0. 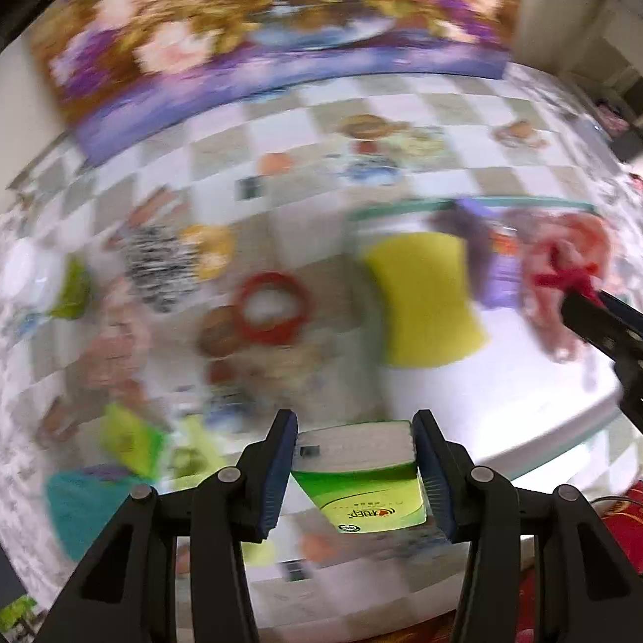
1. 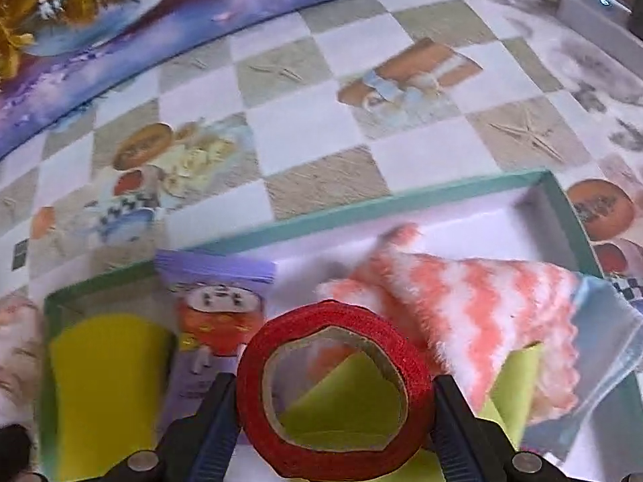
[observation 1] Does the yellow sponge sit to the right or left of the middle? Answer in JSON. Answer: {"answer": "left"}
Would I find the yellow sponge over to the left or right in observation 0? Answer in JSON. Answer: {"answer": "right"}
